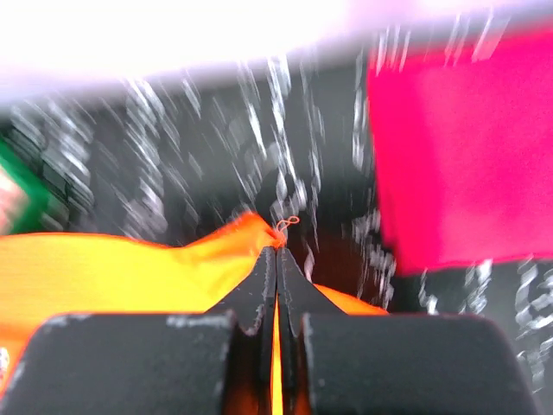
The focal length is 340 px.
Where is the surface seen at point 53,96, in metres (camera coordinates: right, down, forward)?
(-0.353, -0.179, 0.520)

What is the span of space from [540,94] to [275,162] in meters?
0.310

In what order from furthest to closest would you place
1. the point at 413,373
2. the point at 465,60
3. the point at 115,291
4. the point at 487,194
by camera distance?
1. the point at 465,60
2. the point at 487,194
3. the point at 115,291
4. the point at 413,373

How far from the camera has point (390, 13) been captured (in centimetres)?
36.5

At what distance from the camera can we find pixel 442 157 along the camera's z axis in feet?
1.207

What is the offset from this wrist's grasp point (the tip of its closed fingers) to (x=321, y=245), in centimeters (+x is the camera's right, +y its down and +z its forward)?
(5.6, 2.6, 29.4)

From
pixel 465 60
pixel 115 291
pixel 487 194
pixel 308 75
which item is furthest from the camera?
pixel 308 75

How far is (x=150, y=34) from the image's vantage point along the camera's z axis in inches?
15.16

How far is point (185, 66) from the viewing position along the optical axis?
17.86 inches

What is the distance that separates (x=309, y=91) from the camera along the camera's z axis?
0.472 meters

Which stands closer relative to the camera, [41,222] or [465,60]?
[465,60]

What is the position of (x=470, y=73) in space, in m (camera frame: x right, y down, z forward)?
(0.211, -0.153, 0.370)

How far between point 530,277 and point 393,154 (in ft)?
0.678

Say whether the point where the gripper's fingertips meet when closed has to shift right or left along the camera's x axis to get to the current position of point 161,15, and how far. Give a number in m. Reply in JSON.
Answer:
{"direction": "left", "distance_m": 0.124}

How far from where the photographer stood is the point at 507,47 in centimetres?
37.3

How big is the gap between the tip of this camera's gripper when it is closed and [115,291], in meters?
0.236

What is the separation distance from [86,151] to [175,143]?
0.171 m

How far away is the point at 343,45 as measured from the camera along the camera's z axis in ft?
1.374

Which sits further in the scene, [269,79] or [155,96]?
[155,96]

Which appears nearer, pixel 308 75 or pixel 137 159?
pixel 308 75

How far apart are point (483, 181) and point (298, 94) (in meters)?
0.261

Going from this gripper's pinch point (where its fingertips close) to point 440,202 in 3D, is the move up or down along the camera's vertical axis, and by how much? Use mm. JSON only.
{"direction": "up", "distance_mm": 29}

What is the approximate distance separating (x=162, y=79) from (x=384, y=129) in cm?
32.1

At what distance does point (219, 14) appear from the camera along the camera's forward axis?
0.358 metres

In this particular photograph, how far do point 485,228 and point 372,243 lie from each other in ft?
0.411

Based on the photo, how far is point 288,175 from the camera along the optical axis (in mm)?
466

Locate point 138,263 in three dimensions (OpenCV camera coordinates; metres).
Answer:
(-0.136, 0.050, 0.325)
